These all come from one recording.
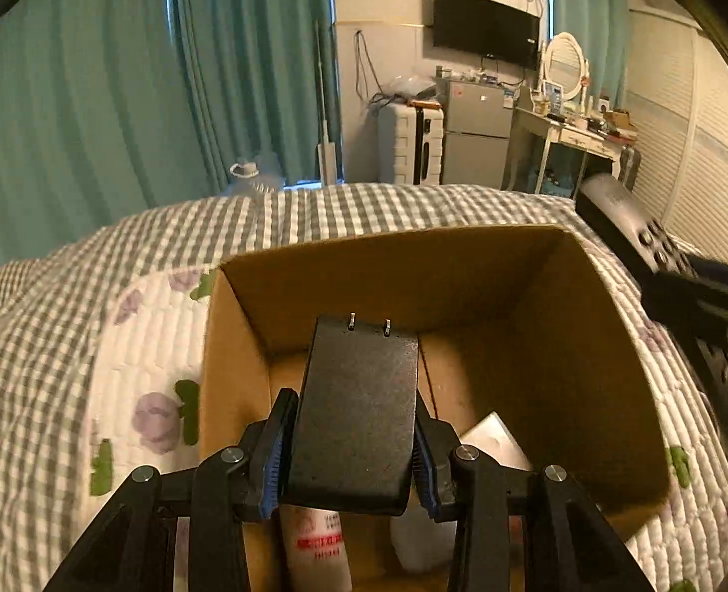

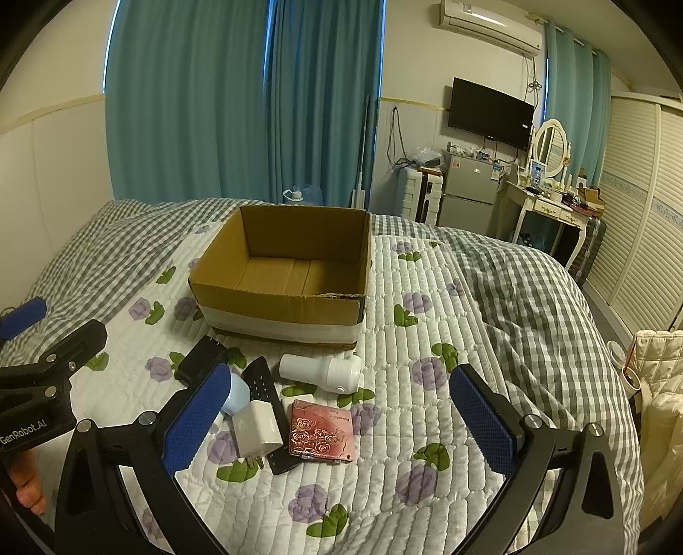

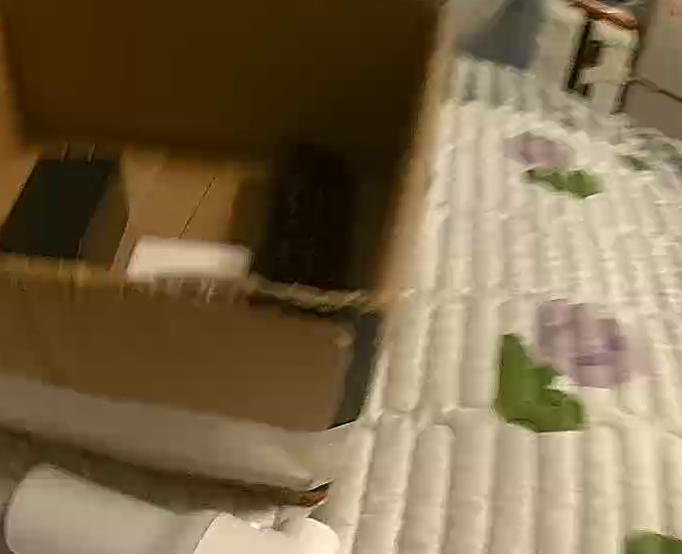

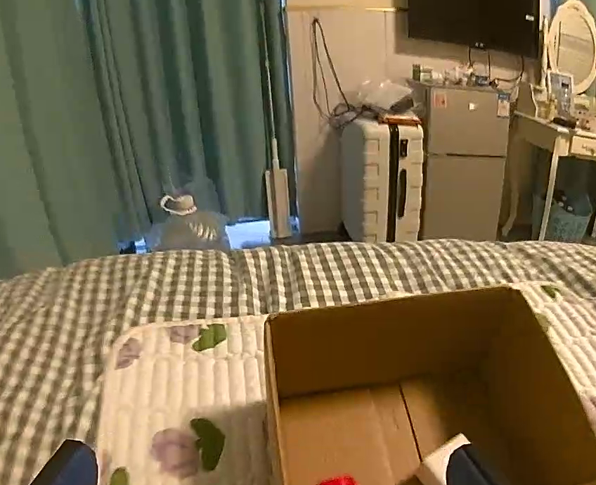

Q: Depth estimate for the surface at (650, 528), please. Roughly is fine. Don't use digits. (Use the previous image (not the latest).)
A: seventeen centimetres
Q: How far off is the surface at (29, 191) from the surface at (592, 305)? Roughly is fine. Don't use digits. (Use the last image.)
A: one hundred forty-eight centimetres
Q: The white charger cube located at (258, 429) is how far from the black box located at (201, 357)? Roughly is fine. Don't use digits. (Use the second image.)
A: thirteen centimetres
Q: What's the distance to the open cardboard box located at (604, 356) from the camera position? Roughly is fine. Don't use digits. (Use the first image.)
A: fourteen centimetres
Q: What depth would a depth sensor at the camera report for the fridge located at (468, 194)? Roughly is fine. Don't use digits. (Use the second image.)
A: one hundred sixty-three centimetres
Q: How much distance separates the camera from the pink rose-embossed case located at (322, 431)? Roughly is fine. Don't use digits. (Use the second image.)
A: twenty-five centimetres
